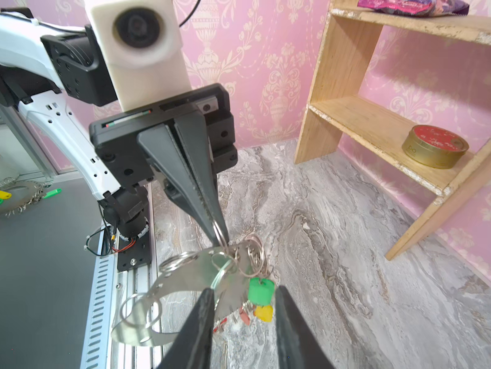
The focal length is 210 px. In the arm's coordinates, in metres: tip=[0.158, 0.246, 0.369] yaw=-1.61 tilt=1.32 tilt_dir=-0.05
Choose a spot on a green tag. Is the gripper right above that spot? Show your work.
Green tag: at (261, 290)
Going straight down, the gripper lands: below the image
Error right in the image: about 0.013 m
Error up in the image: about 0.015 m
Image right, in the arm's axes = (cos(yaw), sin(yaw)) = (cos(-1.61), sin(-1.61)) = (-0.039, -0.999)
Image up, in the arm's axes = (-sin(yaw), cos(yaw)) = (0.999, -0.039)
Move = error right * image right + error up * image up = 0.013 * (-0.039, -0.999) + 0.015 * (0.999, -0.039) = (0.014, -0.014) m
Target = tip + move = (0.158, 0.246) + (0.014, -0.014) = (0.172, 0.232) m
Distance to move = sqrt(0.014^2 + (-0.014)^2) = 0.01980 m
Lined up (within 0.02 m)? 0.01980 < 0.02, so yes
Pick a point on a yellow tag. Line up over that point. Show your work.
Yellow tag: at (263, 313)
Going straight down, the gripper lands: below the image
Error right in the image: about 0.045 m
Error up in the image: about 0.070 m
Image right, in the arm's axes = (cos(yaw), sin(yaw)) = (cos(-1.61), sin(-1.61)) = (-0.039, -0.999)
Image up, in the arm's axes = (-sin(yaw), cos(yaw)) = (0.999, -0.039)
Move = error right * image right + error up * image up = 0.045 * (-0.039, -0.999) + 0.070 * (0.999, -0.039) = (0.068, -0.048) m
Target = tip + move = (0.158, 0.246) + (0.068, -0.048) = (0.226, 0.198) m
Distance to move = sqrt(0.068^2 + (-0.048)^2) = 0.083 m
Already lined up (within 0.02 m)? 0.083 >= 0.02, so no
